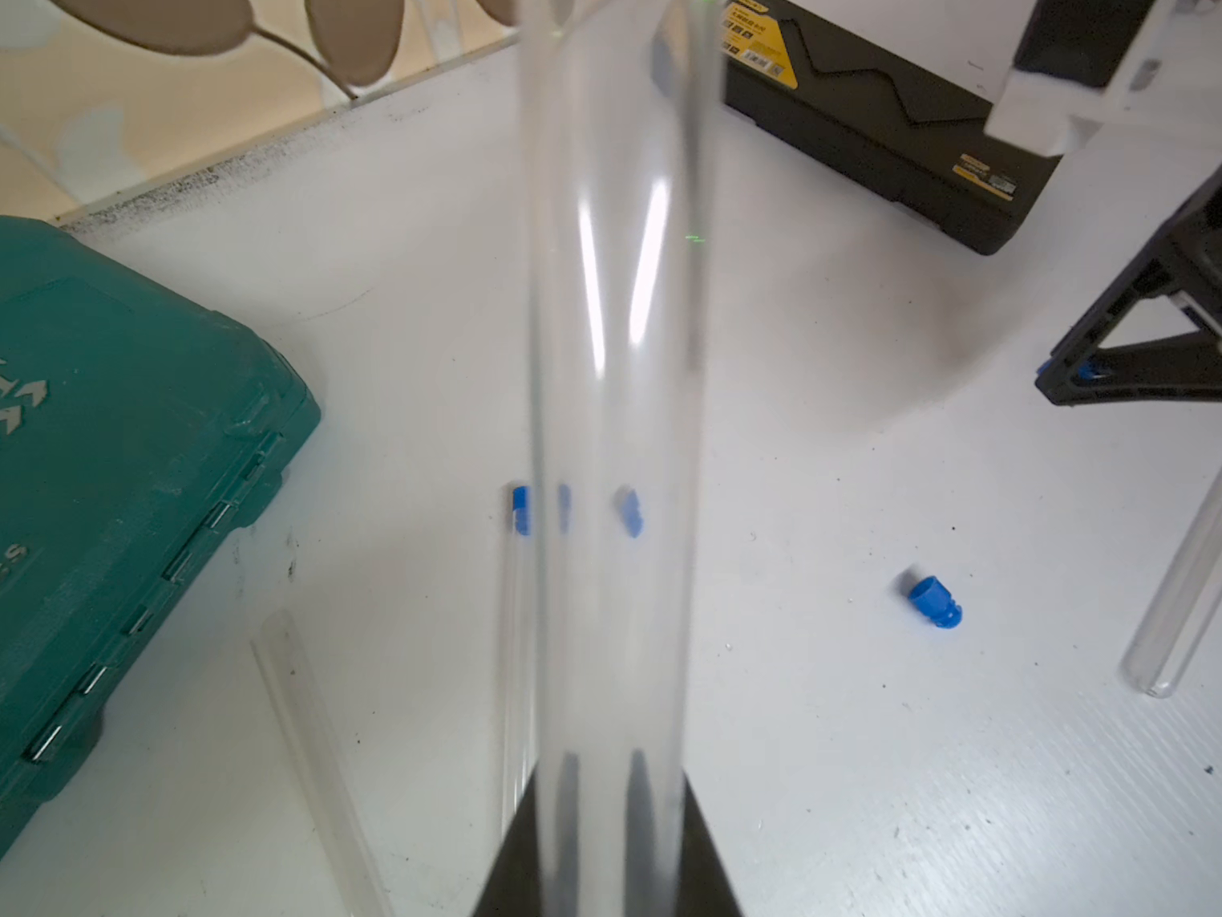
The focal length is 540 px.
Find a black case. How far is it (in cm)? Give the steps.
Location: (870, 113)
Edge pixels: (841, 173), (906, 60)
Size in pixels = √((906 - 841)² + (173 - 60)²) = 130 px
Real size ≈ 8.8 cm
Distance = focal length × real size / size in pixels = 540 × 8.8 / 130 = 36.6 cm
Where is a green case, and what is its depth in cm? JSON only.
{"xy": [74, 424], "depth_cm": 22.6}
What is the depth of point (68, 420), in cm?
22.7
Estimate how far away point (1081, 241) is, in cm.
34.4
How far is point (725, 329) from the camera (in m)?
0.31
